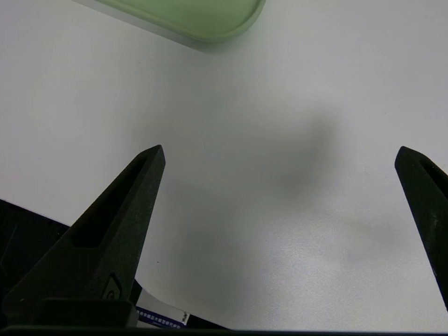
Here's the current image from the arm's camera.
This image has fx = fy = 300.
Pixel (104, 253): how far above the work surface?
5.3 inches
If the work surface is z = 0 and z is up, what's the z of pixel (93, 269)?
5.4 inches
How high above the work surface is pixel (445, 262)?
4.7 inches
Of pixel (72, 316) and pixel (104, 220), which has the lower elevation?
pixel (104, 220)
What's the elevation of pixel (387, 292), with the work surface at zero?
0.0 inches
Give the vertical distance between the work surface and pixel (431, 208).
4.4 inches
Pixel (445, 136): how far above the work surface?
0.0 inches
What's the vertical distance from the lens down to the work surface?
7.9 inches
